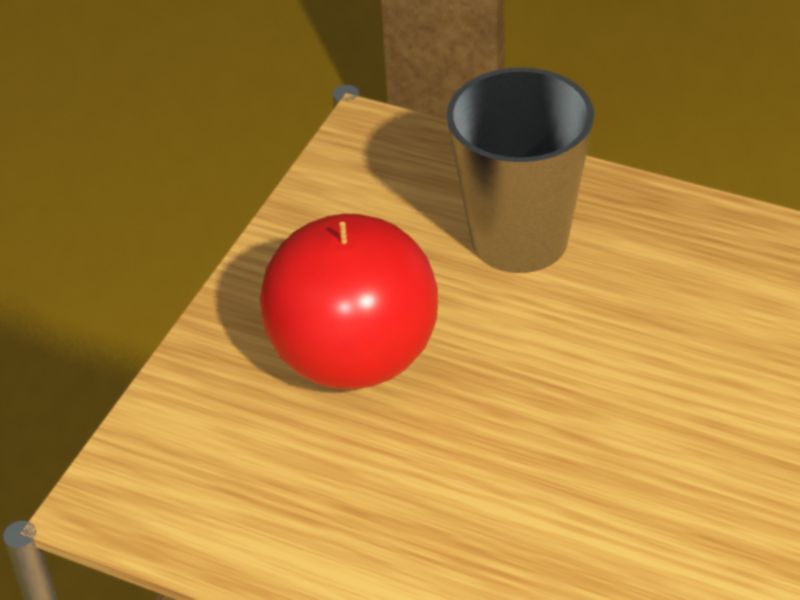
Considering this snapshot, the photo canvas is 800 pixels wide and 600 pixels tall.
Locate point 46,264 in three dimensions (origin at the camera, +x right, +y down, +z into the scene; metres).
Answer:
(-0.505, -0.051, 2.597)

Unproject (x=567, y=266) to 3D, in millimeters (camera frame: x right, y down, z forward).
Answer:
(78, -16, 845)

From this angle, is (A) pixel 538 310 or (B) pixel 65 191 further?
(B) pixel 65 191

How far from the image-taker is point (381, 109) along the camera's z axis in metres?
0.93

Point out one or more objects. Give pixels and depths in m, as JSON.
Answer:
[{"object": "cup", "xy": [521, 190], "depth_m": 0.797}]

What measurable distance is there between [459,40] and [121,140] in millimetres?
602

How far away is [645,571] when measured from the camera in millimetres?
722

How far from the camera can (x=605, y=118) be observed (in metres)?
2.77

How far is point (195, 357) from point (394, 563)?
14.7 centimetres

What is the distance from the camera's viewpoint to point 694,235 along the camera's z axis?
0.86 m

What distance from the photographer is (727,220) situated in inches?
33.94

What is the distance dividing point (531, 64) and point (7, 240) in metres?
0.86

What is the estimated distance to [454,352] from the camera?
2.657 ft

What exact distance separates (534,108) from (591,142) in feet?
6.28

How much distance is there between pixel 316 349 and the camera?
2.479 feet

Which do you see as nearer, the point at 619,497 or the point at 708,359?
the point at 619,497

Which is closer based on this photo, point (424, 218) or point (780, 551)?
point (780, 551)

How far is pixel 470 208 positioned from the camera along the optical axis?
0.83 meters
